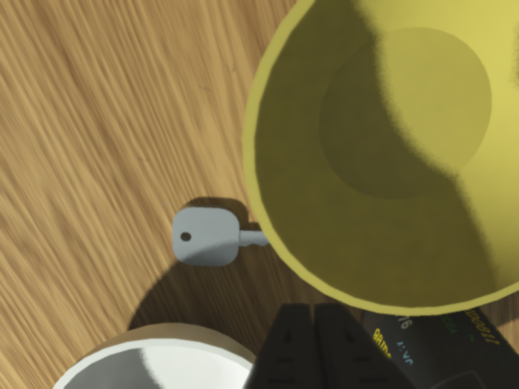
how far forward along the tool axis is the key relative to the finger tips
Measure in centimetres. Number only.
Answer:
6.4
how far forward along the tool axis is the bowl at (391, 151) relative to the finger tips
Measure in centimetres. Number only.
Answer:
6.6
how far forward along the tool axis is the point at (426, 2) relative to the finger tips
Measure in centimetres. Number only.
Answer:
6.3
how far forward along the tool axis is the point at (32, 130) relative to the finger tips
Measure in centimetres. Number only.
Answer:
6.7
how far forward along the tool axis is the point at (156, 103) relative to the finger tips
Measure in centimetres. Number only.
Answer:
6.8
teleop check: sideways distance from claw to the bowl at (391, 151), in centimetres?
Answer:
right 3.4
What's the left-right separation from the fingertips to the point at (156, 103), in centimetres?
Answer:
left 4.4
